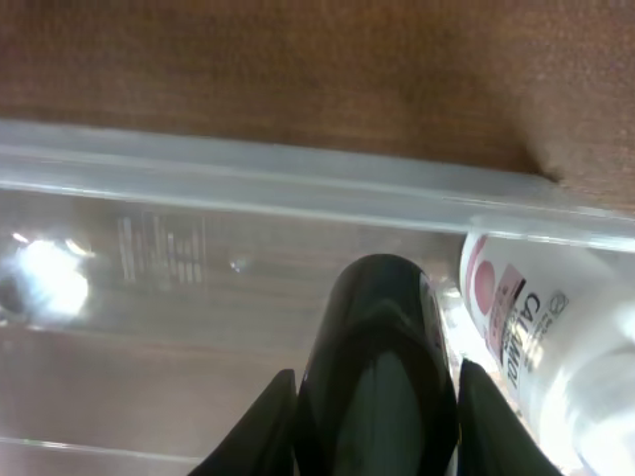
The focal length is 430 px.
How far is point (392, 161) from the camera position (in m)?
0.193

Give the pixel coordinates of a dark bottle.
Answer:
(379,344)

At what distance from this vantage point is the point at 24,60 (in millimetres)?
194

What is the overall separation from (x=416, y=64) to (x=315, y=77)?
43mm

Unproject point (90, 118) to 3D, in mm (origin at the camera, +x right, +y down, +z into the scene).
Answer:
(-101, -54, 201)

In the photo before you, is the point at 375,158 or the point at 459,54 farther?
the point at 375,158

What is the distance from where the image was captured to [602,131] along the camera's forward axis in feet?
0.580

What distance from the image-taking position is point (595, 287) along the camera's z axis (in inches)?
4.51

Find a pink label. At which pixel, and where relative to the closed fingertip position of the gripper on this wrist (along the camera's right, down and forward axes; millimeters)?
(513, 294), offset (61, -15, 50)

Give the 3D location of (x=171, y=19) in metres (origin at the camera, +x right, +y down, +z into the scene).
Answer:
(-0.060, -0.090, 0.181)

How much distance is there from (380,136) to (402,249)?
56 millimetres

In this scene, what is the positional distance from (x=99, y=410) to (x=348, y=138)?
0.223 m

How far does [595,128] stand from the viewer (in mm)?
177

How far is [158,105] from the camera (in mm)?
195

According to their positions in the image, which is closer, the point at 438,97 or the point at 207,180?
the point at 438,97

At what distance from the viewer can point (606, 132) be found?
176 mm

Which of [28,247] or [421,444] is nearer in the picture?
[421,444]

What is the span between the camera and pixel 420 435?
0.073 meters

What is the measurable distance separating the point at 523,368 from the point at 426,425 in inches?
2.98
